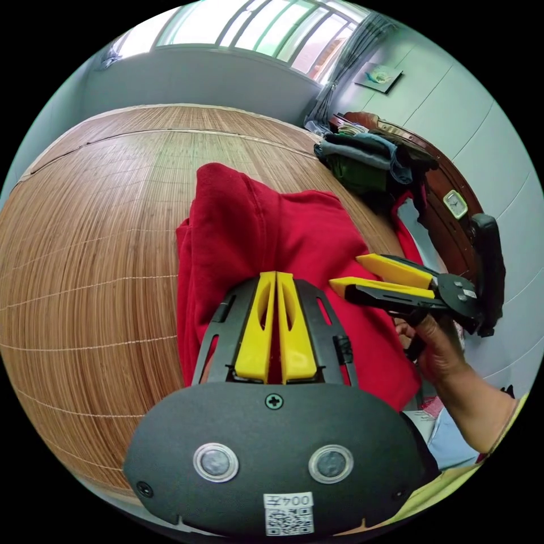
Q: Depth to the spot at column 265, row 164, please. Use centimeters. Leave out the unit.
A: 41.7
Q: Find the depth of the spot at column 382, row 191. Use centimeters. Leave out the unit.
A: 61.2
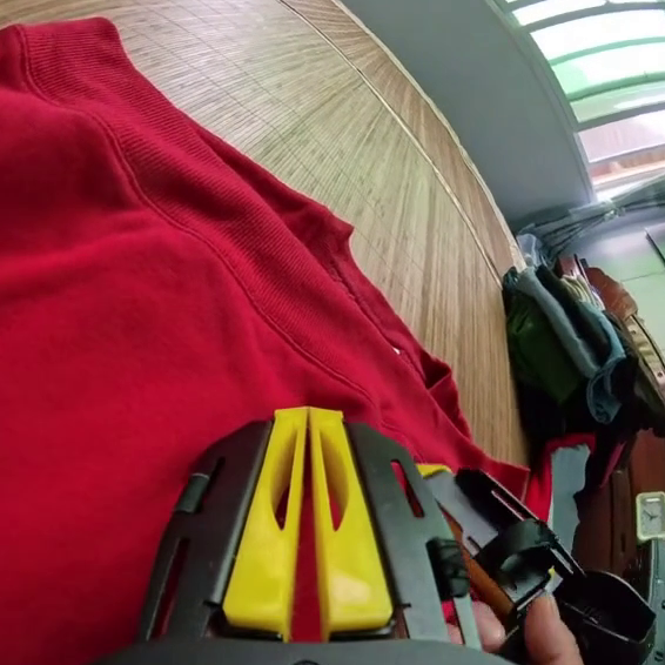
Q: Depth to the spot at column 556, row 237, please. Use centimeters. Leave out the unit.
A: 207.7
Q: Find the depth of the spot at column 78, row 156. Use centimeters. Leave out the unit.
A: 10.9
